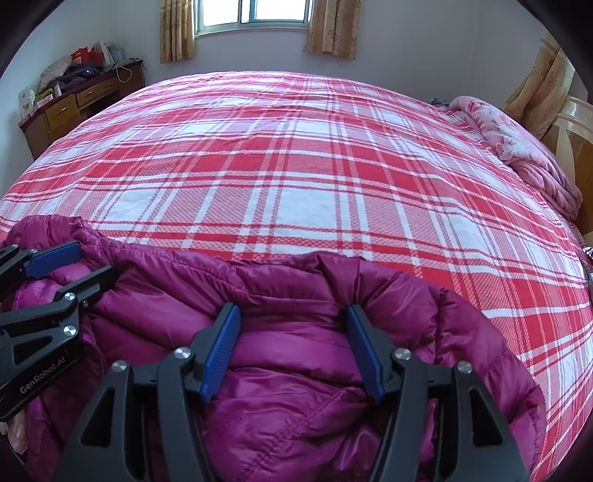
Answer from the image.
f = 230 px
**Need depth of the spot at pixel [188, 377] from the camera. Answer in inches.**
Depth: 2.6 in.

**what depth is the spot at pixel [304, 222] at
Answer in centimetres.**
Somewhere near 15.9 cm.

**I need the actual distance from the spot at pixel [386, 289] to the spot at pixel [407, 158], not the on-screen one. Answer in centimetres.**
Approximately 22.2 cm.

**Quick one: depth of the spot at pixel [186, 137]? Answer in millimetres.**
250 mm or so.

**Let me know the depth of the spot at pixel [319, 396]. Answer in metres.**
Looks like 0.084 m.

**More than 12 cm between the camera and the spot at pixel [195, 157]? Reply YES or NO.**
YES.

